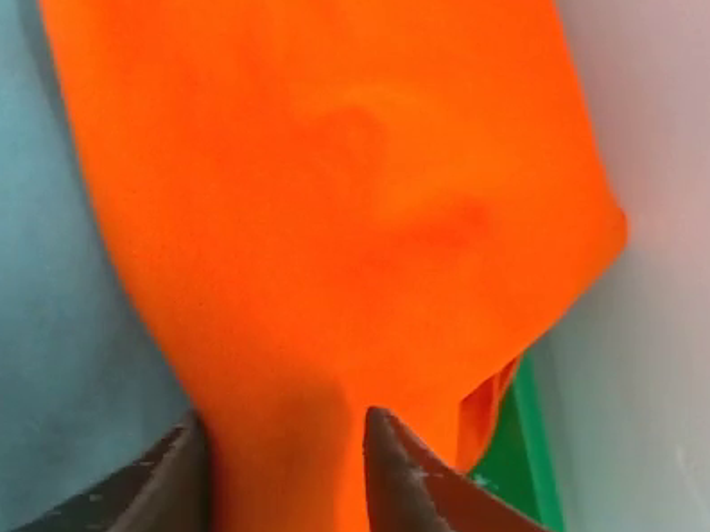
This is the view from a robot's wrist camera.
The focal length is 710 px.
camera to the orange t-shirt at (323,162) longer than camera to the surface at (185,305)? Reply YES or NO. YES
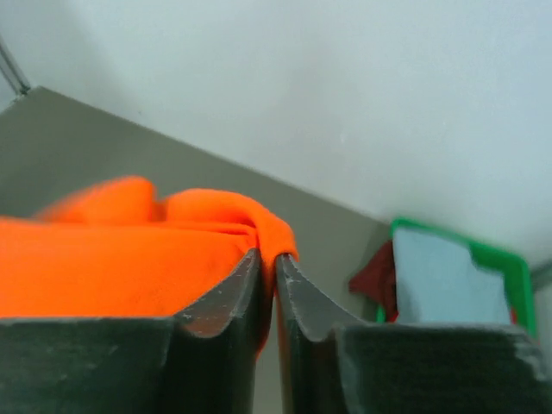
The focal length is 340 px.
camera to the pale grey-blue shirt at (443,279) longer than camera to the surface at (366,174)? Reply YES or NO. NO
